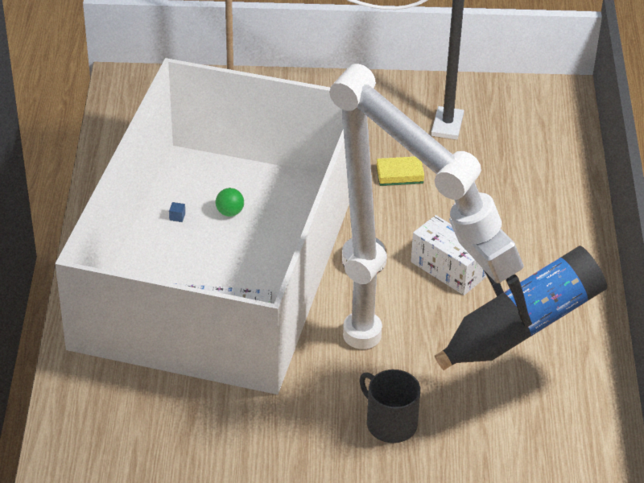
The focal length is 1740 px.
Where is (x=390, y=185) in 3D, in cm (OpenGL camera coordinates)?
(13.8, 11.2, -349.8)

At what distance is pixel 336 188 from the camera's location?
3.283m

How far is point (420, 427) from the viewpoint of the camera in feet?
9.985

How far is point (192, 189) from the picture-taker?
3475 mm

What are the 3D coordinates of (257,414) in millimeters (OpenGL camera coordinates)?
(-114, -304, -3058)

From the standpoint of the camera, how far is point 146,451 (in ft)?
9.823

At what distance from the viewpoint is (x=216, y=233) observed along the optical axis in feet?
11.107

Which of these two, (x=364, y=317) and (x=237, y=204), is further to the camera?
(x=237, y=204)

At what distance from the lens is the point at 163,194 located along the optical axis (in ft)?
11.362

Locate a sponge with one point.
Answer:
[399, 171]

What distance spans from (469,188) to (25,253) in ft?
5.248

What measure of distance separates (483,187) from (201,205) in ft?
1.859

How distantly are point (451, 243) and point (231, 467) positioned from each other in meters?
0.624

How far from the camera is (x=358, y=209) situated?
9.712 ft

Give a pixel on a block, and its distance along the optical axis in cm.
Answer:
(177, 212), 338.8 cm

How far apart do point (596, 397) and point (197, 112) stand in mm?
993

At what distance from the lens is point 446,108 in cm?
359.2

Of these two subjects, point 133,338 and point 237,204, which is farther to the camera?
point 237,204

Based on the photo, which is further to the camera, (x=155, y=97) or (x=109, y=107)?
(x=109, y=107)
